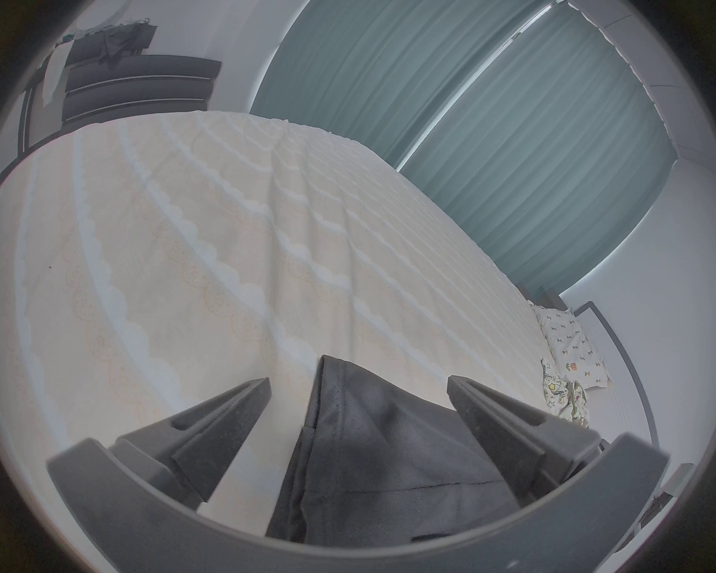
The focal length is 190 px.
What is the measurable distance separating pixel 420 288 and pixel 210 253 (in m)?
0.27

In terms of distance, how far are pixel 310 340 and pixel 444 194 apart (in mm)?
1519

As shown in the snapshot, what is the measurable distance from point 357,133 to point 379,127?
0.566 feet

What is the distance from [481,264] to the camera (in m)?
0.77

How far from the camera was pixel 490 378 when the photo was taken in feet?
0.83

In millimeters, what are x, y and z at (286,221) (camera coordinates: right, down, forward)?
(-79, -73, 205)

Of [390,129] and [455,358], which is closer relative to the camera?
[455,358]

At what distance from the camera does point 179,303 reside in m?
0.10

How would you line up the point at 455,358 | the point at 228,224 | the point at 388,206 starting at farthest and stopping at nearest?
the point at 388,206, the point at 455,358, the point at 228,224

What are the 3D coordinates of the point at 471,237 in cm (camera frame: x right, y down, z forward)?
(90.8, -39.1, 138.1)

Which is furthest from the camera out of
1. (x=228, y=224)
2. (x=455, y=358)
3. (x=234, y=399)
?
(x=455, y=358)

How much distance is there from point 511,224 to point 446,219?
2.565ft

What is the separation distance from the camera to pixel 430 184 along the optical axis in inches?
50.58

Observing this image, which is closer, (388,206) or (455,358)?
(455,358)

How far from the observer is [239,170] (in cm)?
21.6

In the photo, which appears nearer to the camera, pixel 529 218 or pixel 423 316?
pixel 423 316

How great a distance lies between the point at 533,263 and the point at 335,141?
68.66 inches

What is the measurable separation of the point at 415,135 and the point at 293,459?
5.340 ft

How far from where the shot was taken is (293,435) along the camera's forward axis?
93 millimetres

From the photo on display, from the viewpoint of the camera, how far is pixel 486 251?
1391 millimetres

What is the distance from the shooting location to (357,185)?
0.42m

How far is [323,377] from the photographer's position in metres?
0.12

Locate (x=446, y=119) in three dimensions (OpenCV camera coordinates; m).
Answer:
(0.615, -1.143, 0.989)
